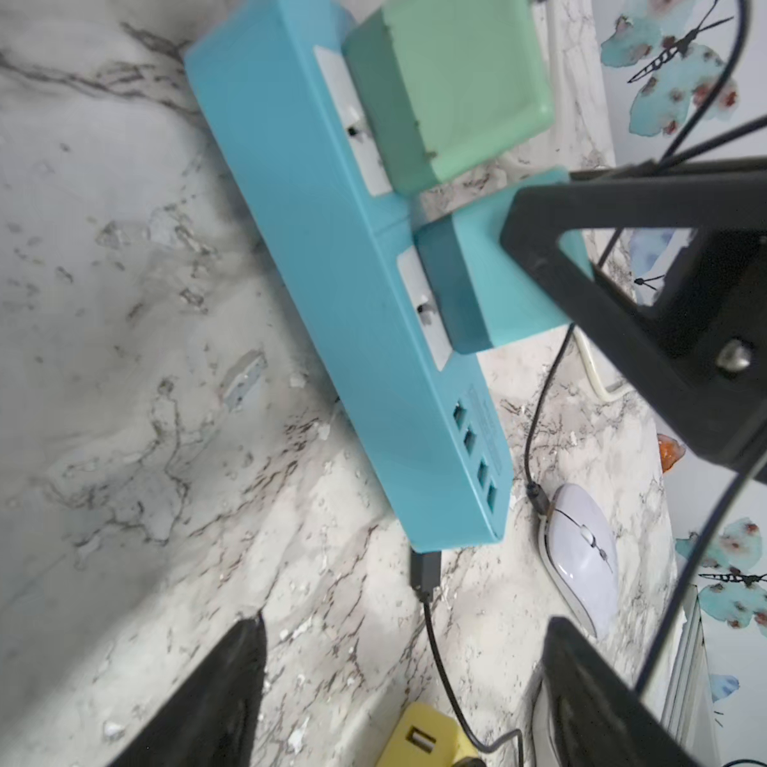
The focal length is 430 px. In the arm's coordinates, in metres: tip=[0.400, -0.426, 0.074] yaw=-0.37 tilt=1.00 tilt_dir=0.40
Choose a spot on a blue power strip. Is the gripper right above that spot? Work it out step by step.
Blue power strip: at (328, 266)
Spot straight below the gripper: (267, 589)
Gap right in the image: about -0.006 m (as if seen from straight overhead; perspective puts the point's pixel right of the landing spot)
Gap up in the image: about 0.085 m
Image right, in the arm's axes = (cos(yaw), sin(yaw)) = (cos(-0.37), sin(-0.37)) = (0.932, -0.362)
Image up, in the arm's axes = (-sin(yaw), cos(yaw)) = (0.362, 0.932)
Move = gap right * image right + gap up * image up = -0.006 * (0.932, -0.362) + 0.085 * (0.362, 0.932) = (0.025, 0.081) m
New position = tip + move = (0.400, -0.426) + (0.025, 0.081) = (0.425, -0.345) m
Length of the move = sqrt(0.025^2 + 0.081^2) = 0.085 m
Lined up (within 0.02 m)? 0.085 >= 0.02, so no
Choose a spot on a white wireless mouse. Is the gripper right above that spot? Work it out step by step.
White wireless mouse: at (581, 559)
Spot straight below the gripper: (267, 589)
Gap right in the image: about 0.189 m
Gap up in the image: about -0.016 m (as if seen from straight overhead; perspective puts the point's pixel above the landing spot)
Image right, in the arm's axes = (cos(yaw), sin(yaw)) = (cos(-0.37), sin(-0.37)) = (0.932, -0.362)
Image up, in the arm's axes = (-sin(yaw), cos(yaw)) = (0.362, 0.932)
Move = gap right * image right + gap up * image up = 0.189 * (0.932, -0.362) + (-0.016) * (0.362, 0.932) = (0.170, -0.083) m
New position = tip + move = (0.400, -0.426) + (0.170, -0.083) = (0.570, -0.509) m
Length of the move = sqrt(0.170^2 + (-0.083)^2) = 0.189 m
Lined up (within 0.02 m)? 0.189 >= 0.02, so no
